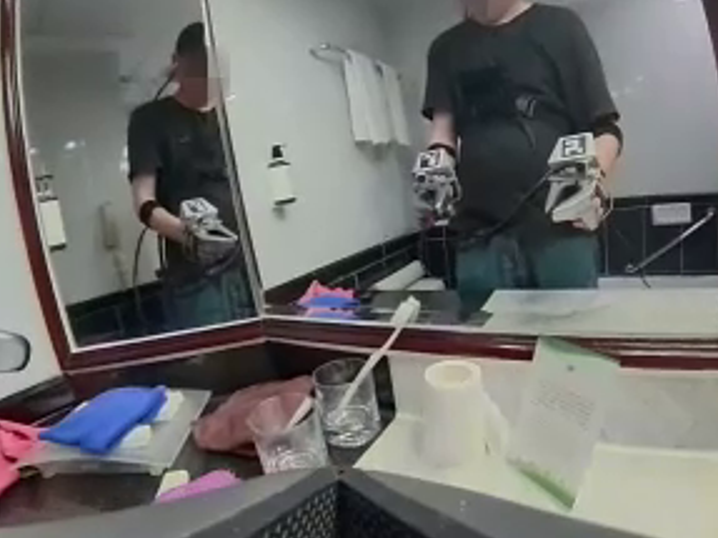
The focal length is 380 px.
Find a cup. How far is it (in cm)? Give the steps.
Position in the image: (286, 449)
Edges: (254, 442), (317, 426)
Size in pixels = √((317 − 254)² + (442 − 426)²) = 65 px
True size ≈ 7.1 cm
Distance = focal length × true size / size in pixels = 380 × 7.1 / 65 = 41.5 cm
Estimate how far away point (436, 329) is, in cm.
44.5
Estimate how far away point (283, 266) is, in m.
1.096
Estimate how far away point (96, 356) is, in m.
0.599
